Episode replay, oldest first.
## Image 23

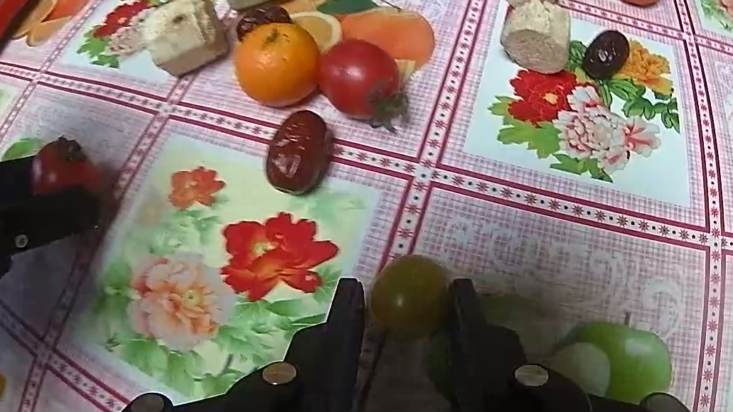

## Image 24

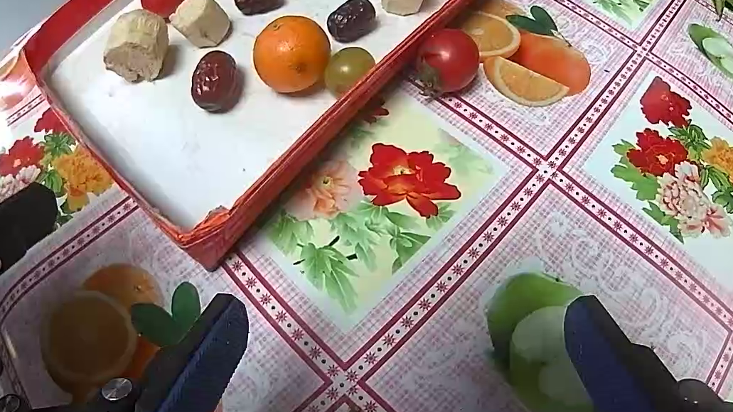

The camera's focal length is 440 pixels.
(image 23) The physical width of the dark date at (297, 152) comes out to 0.02m.
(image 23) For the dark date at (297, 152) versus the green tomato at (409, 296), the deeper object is the dark date.
